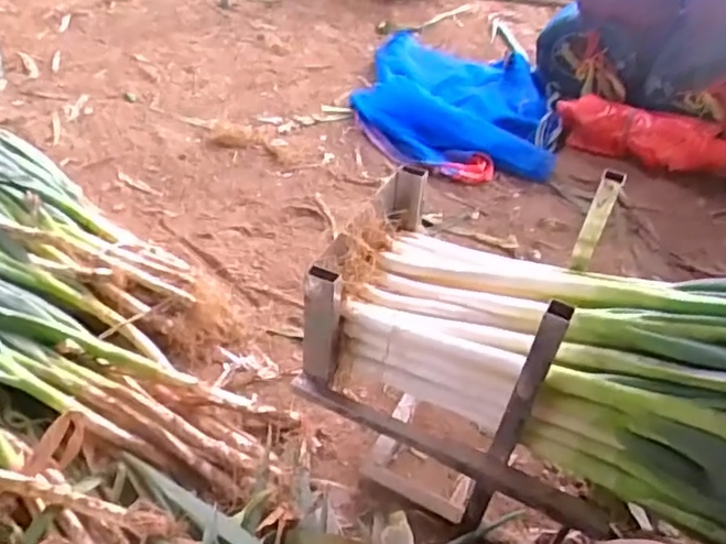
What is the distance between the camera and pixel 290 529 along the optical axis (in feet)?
2.465

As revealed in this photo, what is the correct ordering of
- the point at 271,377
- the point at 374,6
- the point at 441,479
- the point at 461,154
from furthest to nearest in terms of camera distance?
the point at 374,6 → the point at 461,154 → the point at 271,377 → the point at 441,479

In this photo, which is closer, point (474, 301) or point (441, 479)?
point (474, 301)

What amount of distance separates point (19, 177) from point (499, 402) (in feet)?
2.880

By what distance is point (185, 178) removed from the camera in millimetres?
1332

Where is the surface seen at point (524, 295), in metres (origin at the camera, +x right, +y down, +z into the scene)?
(0.188, 0.028, 0.752)

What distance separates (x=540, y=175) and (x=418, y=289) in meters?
0.737

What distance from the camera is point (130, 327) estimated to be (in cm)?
97.3

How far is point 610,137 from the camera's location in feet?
4.649

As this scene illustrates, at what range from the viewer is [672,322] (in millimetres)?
651

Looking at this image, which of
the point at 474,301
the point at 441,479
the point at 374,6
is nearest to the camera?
the point at 474,301

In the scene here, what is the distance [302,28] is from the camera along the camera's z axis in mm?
1916

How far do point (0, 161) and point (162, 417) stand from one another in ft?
1.955

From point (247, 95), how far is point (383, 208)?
0.910m

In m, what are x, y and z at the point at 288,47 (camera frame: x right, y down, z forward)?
(-0.211, -0.629, 1.791)

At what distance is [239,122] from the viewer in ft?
4.916

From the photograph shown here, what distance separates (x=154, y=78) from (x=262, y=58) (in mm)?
298

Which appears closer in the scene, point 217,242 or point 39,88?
point 217,242

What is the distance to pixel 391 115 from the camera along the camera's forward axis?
1.479 meters

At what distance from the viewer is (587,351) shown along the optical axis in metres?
0.680

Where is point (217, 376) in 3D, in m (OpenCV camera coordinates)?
(-0.226, 0.162, 0.986)

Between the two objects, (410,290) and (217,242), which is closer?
(410,290)

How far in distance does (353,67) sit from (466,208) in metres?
0.637
